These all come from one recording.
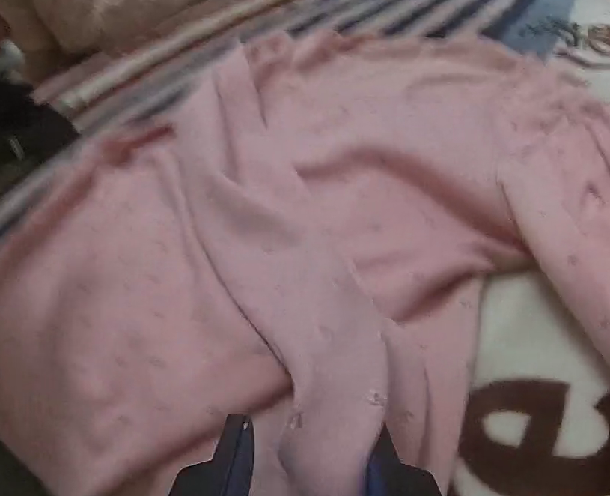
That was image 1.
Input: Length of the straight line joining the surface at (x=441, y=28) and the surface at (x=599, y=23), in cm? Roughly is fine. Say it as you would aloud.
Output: Twenty-six centimetres.
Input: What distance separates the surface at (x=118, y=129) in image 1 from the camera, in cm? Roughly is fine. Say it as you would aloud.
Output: Forty-five centimetres.
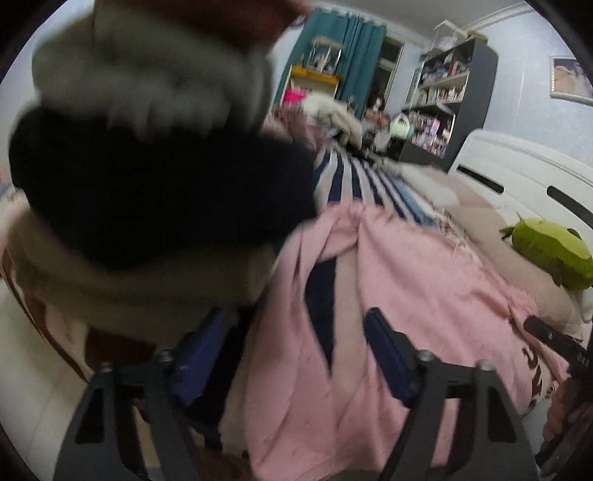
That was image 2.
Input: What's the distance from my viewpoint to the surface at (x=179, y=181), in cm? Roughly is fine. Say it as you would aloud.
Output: Nine centimetres.
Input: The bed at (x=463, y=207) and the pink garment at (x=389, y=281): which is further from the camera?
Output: The bed.
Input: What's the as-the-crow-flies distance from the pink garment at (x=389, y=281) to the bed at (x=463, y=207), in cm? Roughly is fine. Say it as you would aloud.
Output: Eighty-one centimetres.
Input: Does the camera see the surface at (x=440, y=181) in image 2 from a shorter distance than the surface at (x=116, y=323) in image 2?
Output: No.
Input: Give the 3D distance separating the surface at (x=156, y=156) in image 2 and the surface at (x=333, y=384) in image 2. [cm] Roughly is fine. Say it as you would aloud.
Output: Nineteen centimetres.
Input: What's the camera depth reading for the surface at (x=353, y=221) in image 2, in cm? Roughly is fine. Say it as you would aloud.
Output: Forty-one centimetres.
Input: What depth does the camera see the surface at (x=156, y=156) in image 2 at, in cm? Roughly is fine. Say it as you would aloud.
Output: Eight centimetres.
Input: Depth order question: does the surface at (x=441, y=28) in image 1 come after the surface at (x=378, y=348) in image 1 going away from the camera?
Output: Yes.
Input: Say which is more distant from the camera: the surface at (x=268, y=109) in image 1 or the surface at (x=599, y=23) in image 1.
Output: The surface at (x=599, y=23) in image 1.
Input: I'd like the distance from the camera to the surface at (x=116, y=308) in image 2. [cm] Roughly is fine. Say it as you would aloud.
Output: Ten centimetres.
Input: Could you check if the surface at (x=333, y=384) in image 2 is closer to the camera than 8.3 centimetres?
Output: No.
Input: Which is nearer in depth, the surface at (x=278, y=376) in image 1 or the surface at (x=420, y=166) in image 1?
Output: The surface at (x=278, y=376) in image 1.
